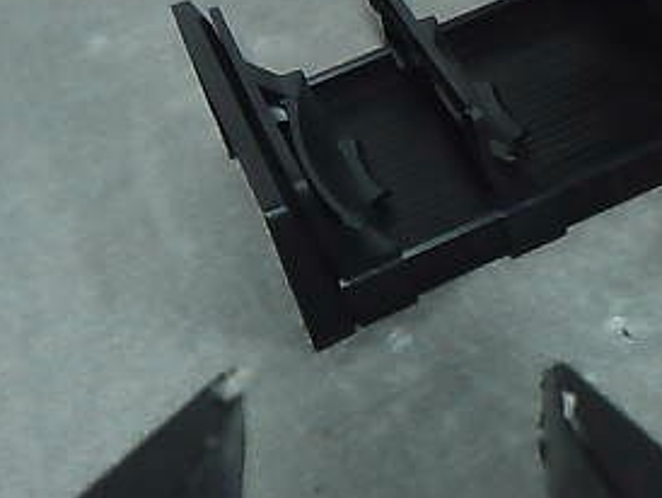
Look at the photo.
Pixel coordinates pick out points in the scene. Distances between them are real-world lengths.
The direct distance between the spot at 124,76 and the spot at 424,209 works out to 17.4 cm.
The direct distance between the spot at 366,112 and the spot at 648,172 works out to 12.0 cm.
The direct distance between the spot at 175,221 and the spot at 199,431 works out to 35.2 cm.
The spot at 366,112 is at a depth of 45.9 cm.
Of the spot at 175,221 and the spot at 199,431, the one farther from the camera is the spot at 175,221.
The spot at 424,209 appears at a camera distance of 42.3 cm.
